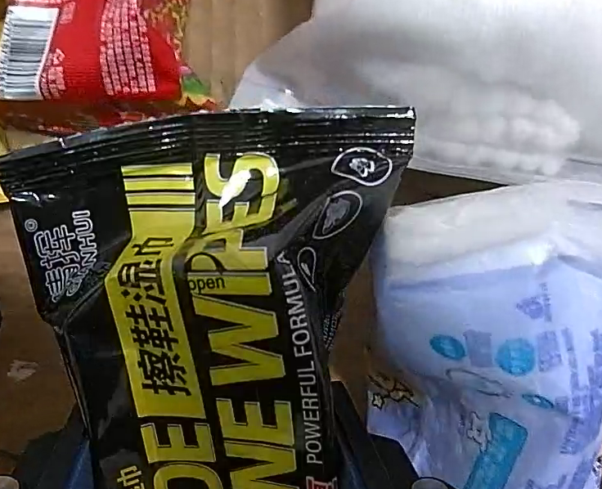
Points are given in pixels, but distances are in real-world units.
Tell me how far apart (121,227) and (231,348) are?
0.096ft

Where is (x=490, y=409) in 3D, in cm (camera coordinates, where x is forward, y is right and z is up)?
(9.8, 4.1, -3.4)

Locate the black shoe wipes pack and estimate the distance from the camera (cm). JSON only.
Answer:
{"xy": [217, 330], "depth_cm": 8.8}

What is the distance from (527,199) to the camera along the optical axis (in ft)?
0.309

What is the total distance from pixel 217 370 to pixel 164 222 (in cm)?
2.9

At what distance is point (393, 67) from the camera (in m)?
0.092

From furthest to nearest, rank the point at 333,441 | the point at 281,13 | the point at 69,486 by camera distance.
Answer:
the point at 281,13
the point at 333,441
the point at 69,486

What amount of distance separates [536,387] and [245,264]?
0.206ft

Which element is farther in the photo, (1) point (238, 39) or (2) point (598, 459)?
(1) point (238, 39)

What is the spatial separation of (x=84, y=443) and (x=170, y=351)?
0.094 ft

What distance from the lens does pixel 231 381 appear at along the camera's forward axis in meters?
0.090

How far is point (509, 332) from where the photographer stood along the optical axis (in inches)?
3.60

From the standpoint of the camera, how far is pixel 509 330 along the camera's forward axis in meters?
0.091

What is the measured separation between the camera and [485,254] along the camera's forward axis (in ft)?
0.302

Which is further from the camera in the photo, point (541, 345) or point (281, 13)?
point (281, 13)

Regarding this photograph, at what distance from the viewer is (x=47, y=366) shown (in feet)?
0.510

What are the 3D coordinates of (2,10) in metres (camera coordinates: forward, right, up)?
(0.130, -0.093, 0.079)

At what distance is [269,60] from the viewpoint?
109 millimetres
